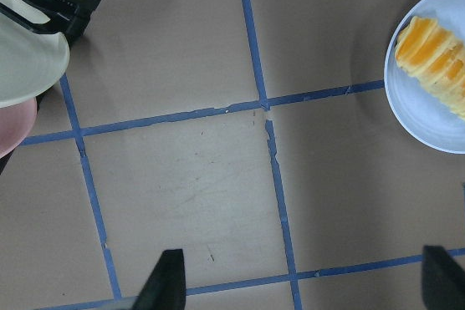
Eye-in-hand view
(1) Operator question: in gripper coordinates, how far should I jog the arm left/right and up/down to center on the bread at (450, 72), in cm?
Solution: 18.5 centimeters right / 7.7 centimeters up.
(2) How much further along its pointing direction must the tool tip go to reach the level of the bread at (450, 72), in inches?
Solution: 11.0 inches.
